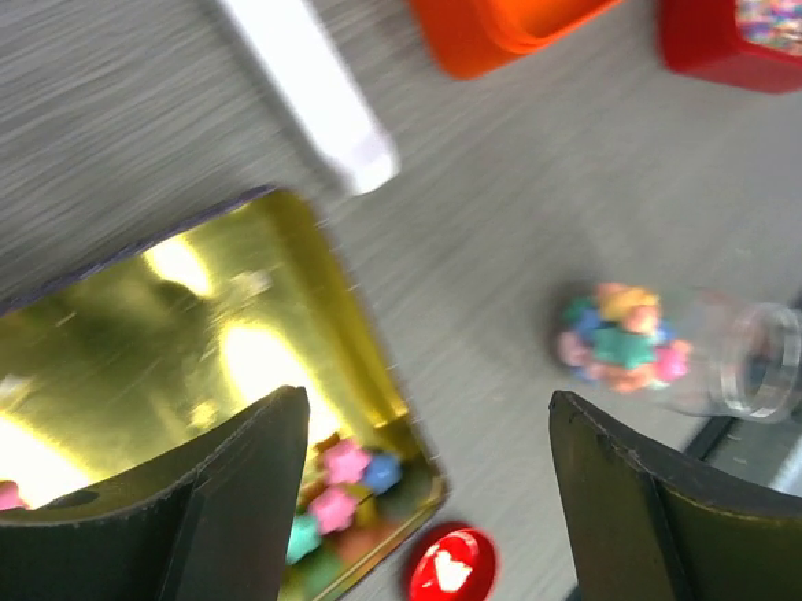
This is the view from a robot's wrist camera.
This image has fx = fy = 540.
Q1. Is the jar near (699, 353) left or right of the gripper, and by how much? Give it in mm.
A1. Estimate: 141 millimetres to the right.

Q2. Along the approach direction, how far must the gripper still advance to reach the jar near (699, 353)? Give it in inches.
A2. Approx. 3.5 inches.

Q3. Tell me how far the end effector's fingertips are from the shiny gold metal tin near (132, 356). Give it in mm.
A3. Distance is 151 millimetres.

